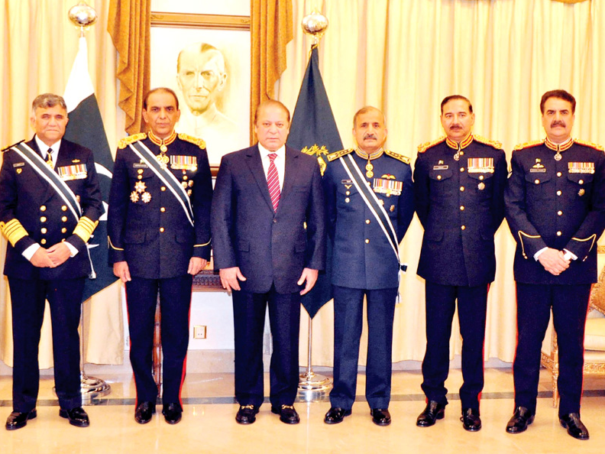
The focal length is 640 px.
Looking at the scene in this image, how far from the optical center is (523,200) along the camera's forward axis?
131 inches

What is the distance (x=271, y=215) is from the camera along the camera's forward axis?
3.30 m

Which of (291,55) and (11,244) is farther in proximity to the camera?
(291,55)

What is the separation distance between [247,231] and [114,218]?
0.70m

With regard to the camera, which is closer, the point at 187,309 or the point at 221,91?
the point at 187,309

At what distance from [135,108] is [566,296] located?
2.95 metres

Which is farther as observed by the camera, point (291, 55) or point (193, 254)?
point (291, 55)

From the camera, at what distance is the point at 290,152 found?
3.45 meters

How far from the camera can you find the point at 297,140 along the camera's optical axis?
4298 millimetres

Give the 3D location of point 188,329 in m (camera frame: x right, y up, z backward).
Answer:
(-0.62, -0.55, -3.49)

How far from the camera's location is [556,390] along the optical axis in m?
3.82

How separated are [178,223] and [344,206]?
0.88 meters

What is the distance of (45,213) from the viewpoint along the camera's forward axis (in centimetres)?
324

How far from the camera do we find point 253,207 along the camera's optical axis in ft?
10.9

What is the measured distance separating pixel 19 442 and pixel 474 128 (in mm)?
3602

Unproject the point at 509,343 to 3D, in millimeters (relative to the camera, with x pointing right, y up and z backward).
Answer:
(1540, -868, -4794)

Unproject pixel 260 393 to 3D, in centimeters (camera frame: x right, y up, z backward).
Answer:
(-23, -90, -349)

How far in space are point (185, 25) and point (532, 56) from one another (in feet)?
8.31

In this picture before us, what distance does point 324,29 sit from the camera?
4.23 m

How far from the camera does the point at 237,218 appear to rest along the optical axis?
3.34 m

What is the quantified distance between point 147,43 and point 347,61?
55.4 inches
